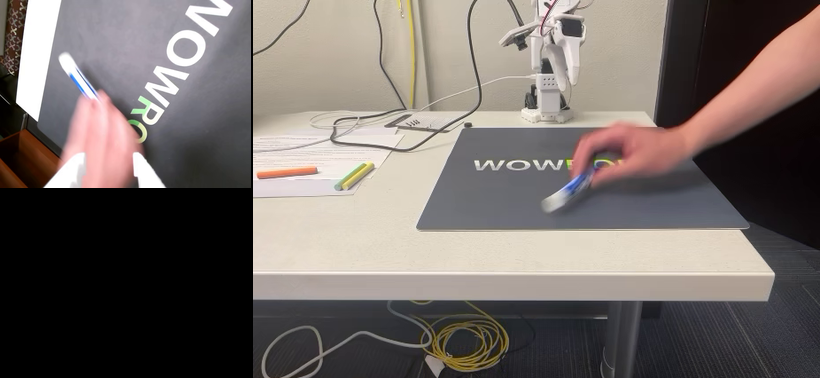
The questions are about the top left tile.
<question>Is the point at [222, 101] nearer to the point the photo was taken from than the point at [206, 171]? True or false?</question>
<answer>true</answer>
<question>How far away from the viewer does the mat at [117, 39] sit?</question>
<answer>19.1 cm</answer>
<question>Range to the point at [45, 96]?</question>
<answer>28.3 cm</answer>
